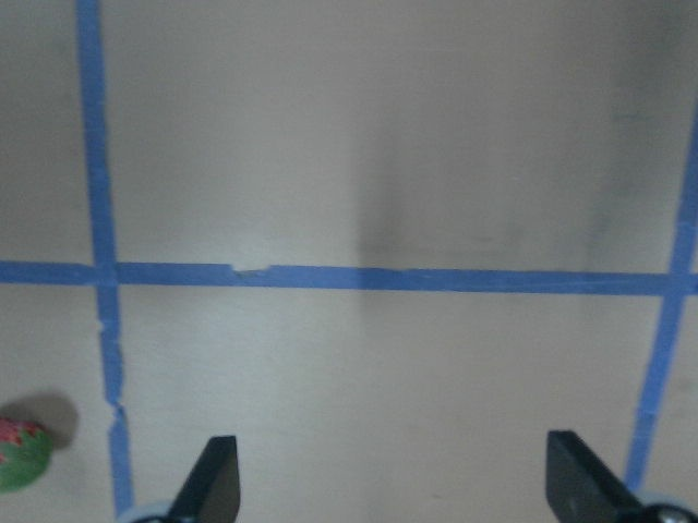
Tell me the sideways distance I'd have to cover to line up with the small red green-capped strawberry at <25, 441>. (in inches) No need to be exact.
6 in to the left
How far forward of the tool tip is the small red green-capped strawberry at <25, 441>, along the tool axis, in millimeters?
51 mm
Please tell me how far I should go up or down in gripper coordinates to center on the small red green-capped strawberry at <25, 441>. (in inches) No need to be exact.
1 in down
